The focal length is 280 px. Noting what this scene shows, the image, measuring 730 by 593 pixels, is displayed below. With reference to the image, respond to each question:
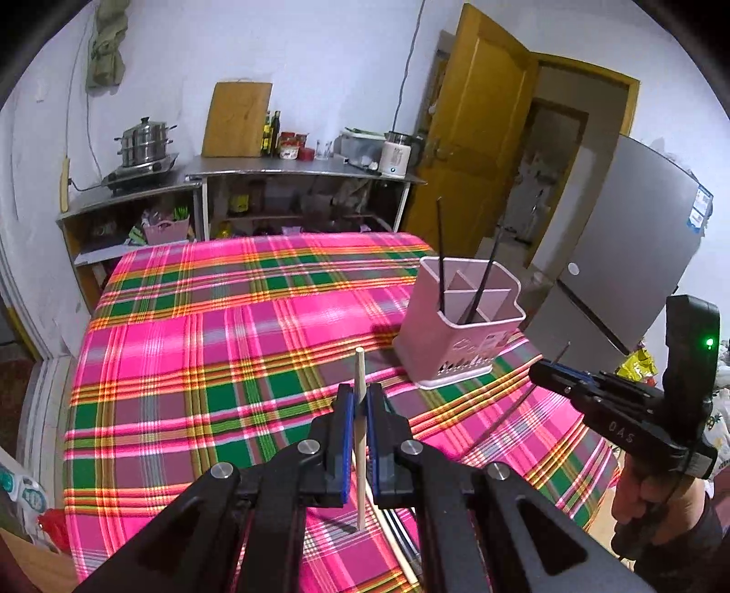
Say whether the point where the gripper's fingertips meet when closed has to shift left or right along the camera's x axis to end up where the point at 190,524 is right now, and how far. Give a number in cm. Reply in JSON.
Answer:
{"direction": "left", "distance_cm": 4.1}

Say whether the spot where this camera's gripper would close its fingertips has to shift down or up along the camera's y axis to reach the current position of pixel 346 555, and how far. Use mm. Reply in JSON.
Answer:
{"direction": "down", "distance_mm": 182}

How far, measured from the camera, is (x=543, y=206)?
3.210 m

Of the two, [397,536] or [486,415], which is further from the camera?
[486,415]

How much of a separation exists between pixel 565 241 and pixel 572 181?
2.208 feet

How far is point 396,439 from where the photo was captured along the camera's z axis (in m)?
0.084

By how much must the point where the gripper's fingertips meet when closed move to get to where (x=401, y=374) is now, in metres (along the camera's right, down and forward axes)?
(0.053, 0.040, 0.240)

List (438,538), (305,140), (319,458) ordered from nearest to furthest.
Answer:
1. (438,538)
2. (319,458)
3. (305,140)

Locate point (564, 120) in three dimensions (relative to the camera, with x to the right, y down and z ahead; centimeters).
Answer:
(234.7, -230.3, 197.1)

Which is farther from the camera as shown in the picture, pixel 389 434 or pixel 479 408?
pixel 479 408

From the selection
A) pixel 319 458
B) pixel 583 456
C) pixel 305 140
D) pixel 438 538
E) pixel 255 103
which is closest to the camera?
pixel 438 538

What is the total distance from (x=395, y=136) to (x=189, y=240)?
1.100 meters

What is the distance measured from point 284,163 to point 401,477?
1414mm

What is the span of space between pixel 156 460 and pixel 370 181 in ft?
5.972

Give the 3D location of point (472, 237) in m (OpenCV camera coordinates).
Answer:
(0.876, -0.647, 2.038)

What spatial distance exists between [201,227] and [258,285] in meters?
0.878

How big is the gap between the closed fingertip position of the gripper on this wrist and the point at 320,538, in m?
0.185

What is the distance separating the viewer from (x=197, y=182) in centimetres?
89.8

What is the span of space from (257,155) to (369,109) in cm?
74.5

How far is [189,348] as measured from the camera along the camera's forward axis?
32.3cm

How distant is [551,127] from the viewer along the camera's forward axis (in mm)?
2214

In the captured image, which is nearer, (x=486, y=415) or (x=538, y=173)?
(x=486, y=415)

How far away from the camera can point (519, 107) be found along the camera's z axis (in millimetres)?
1307

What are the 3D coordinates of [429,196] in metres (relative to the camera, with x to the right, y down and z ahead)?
(0.411, -0.750, 1.567)

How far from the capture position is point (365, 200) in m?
1.683

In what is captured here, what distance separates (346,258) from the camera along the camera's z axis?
1.925 ft

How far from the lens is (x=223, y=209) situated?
1.303 metres
